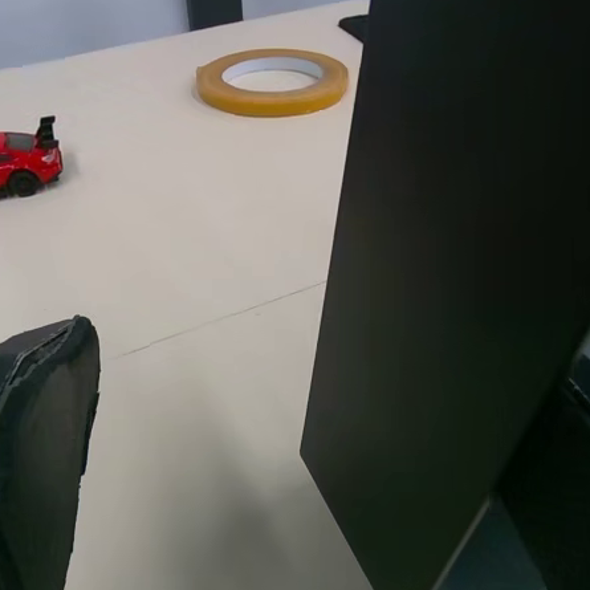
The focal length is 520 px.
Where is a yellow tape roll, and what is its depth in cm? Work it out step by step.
Position in the image: (215, 76)
Edge pixels: (196, 82), (348, 82)
Span in the image = 348 - 196 = 152 px
True span ≈ 11.1 cm
Distance from the camera = focal length * true span / span in the image = 520 * 11.1 / 152 = 38.0 cm
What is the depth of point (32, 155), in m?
0.300
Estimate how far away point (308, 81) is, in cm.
39.8
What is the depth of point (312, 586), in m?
0.130
